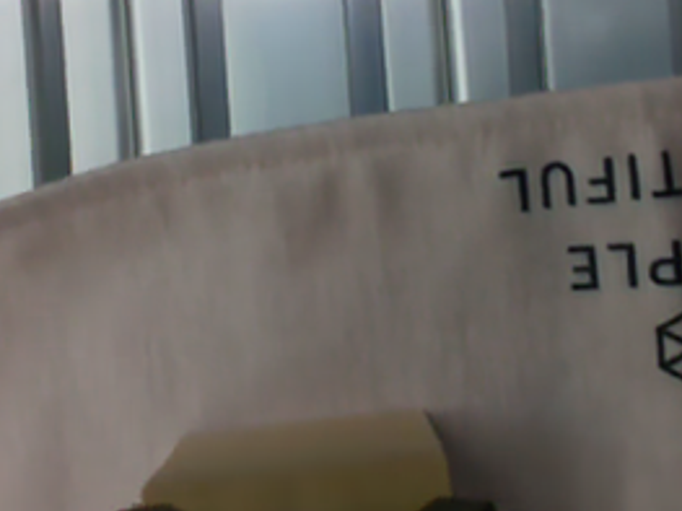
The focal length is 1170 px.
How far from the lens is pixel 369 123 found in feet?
0.910

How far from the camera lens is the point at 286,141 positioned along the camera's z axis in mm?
277

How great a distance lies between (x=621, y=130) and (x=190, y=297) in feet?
0.363

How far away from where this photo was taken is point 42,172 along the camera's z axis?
290 mm

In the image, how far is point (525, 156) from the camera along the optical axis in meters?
0.279

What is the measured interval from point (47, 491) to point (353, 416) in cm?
7.7

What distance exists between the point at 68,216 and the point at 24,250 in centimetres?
1.4

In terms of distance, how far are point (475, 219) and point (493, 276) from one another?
1.5 centimetres

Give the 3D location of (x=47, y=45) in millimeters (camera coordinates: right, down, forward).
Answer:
(-73, -52, 289)

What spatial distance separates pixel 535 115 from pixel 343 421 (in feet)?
0.280

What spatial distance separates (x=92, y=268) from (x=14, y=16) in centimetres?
6.6

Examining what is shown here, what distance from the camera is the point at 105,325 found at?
11.20 inches

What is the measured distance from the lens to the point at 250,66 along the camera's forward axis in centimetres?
28.9

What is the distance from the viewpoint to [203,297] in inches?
11.19

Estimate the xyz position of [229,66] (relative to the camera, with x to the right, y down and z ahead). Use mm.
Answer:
(-28, -47, 289)

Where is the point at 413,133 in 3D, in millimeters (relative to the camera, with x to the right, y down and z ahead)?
(17, -29, 278)

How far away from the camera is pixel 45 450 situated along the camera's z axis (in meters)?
0.287

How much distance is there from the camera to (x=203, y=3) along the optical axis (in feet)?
0.946
